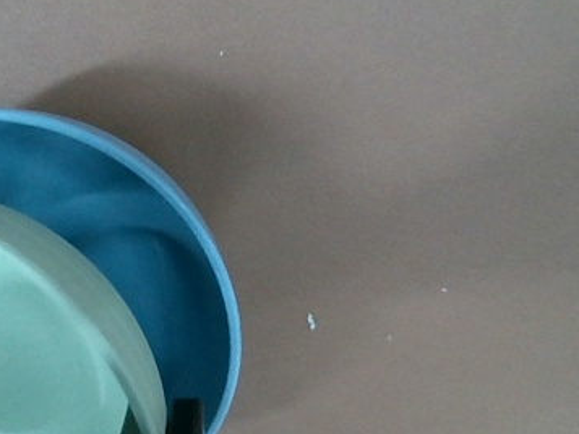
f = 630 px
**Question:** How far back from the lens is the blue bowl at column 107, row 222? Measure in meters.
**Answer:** 0.199 m

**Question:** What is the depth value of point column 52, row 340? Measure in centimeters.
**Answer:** 17.4 cm

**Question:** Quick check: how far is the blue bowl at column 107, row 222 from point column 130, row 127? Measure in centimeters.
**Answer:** 3.3 cm

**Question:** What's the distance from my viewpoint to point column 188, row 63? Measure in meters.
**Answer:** 0.199 m

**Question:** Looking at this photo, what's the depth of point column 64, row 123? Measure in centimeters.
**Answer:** 16.9 cm

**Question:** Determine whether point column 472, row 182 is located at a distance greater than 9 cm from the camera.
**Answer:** yes

